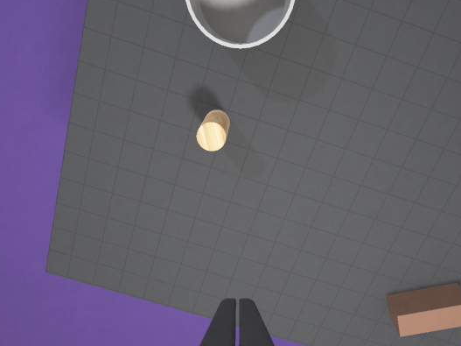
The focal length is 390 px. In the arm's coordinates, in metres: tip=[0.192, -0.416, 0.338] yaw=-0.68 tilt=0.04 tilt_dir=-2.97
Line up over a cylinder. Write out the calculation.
Cylinder: pixel (213, 130)
Going straight down, the gripper lands at: (248, 109)
Gap right in the picture ≈ -0.032 m
Gap up in the picture ≈ -0.009 m
Picture right, in the arm's axes = (cos(yaw), sin(yaw)) = (cos(-0.68), sin(-0.68)) = (0.778, -0.629)
Picture up, in the arm's axes = (-sin(yaw), cos(yaw)) = (0.629, 0.778)
Move = gap right * picture right + gap up * picture up = -0.032 * (0.778, -0.629) + (-0.009) * (0.629, 0.778) = (-0.031, 0.013) m
Target = tip + move = (0.192, -0.416) + (-0.031, 0.013) = (0.161, -0.403) m
Distance to move = sqrt((-0.031)^2 + 0.013^2) = 0.034 m
Lined up before the move (within 0.02 m)? 0.034 >= 0.02, so no
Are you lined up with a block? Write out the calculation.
Block: pixel (430, 309)
Going straight down, the gripper lands at: (248, 109)
Gap right in the picture ≈ 0.219 m
Gap up in the picture ≈ -0.225 m
Picture right, in the arm's axes = (cos(yaw), sin(yaw)) = (cos(-0.68), sin(-0.68)) = (0.778, -0.629)
Picture up, in the arm's axes = (-sin(yaw), cos(yaw)) = (0.629, 0.778)
Move = gap right * picture right + gap up * picture up = 0.219 * (0.778, -0.629) + (-0.225) * (0.629, 0.778) = (0.029, -0.313) m
Target = tip + move = (0.192, -0.416) + (0.029, -0.313) = (0.221, -0.729) m
Distance to move = sqrt(0.029^2 + (-0.313)^2) = 0.314 m
Lined up (within 0.02 m)? 0.314 >= 0.02, so no
